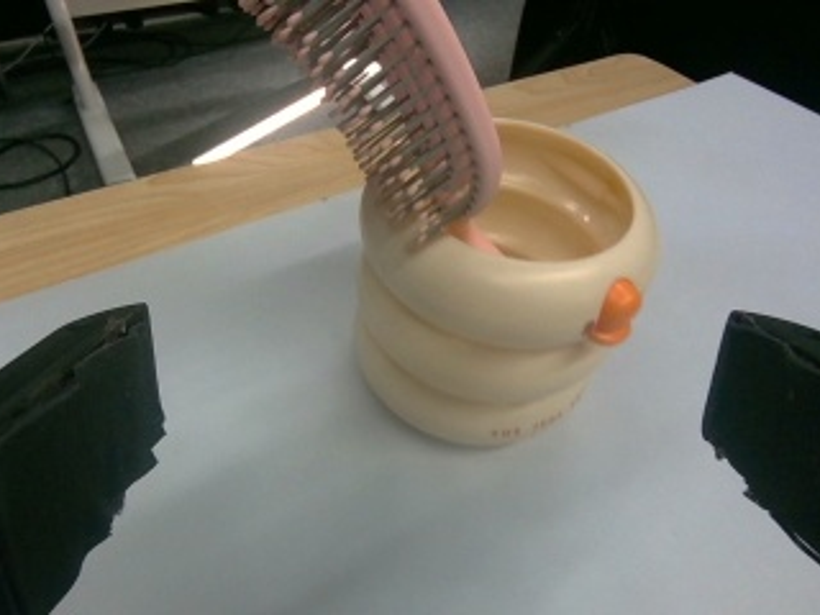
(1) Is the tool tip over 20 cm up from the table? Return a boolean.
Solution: False.
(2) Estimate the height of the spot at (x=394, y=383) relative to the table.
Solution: 2.5 cm.
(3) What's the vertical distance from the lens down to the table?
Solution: 20.9 cm.
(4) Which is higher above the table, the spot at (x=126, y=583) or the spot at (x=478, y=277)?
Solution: The spot at (x=478, y=277).
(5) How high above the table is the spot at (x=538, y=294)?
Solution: 9.4 cm.
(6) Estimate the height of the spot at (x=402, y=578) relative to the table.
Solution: 0.0 cm.
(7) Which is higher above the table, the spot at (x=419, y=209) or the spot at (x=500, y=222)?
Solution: The spot at (x=419, y=209).
